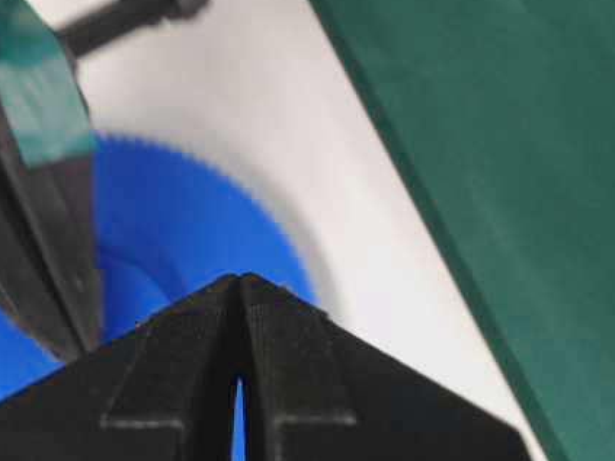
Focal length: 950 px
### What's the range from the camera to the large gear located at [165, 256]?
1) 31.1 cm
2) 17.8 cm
1

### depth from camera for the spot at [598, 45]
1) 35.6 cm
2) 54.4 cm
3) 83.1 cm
1

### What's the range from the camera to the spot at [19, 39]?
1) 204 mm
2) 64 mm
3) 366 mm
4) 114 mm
1

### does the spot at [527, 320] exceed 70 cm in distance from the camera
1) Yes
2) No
2

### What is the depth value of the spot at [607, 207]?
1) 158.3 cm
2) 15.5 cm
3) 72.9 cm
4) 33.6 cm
4

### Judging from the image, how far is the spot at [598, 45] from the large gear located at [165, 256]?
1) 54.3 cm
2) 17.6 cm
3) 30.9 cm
2

